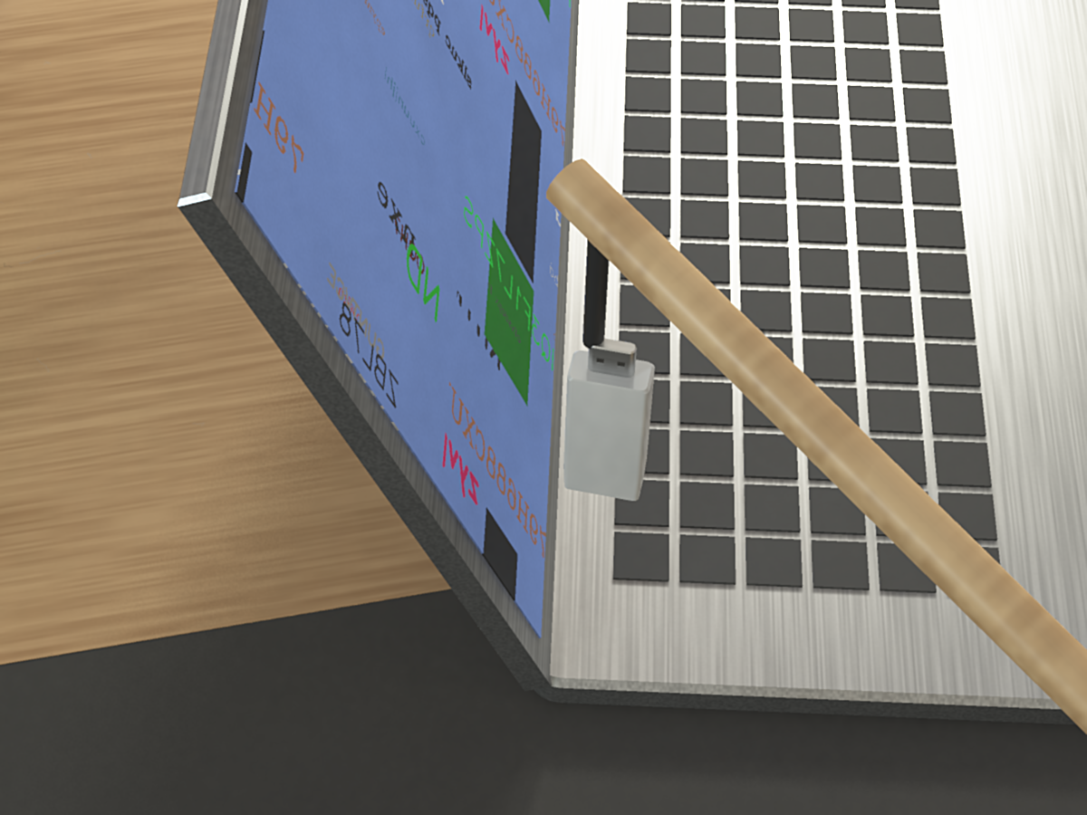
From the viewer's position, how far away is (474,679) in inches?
24.11

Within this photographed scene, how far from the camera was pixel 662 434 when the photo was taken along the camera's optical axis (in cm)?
65.0

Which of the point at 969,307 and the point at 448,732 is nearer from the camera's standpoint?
the point at 448,732

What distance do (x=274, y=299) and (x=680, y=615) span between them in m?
0.188

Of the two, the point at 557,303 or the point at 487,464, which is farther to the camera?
the point at 557,303

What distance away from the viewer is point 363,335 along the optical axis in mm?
514

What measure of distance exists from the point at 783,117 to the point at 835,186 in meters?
0.036

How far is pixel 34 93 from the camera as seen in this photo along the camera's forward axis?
754 mm

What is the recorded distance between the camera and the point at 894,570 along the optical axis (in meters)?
0.621

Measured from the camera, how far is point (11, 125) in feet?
2.441

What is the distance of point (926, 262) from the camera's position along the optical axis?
0.695m

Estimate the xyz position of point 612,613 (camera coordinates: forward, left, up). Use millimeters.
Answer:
(612, -20, -58)

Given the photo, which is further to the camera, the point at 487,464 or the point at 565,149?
the point at 565,149

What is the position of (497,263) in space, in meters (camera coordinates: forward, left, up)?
(0.622, 0.013, 0.041)

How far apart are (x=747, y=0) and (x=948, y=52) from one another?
0.239 ft

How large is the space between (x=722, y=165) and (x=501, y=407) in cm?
16.0

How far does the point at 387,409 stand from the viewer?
20.46 inches
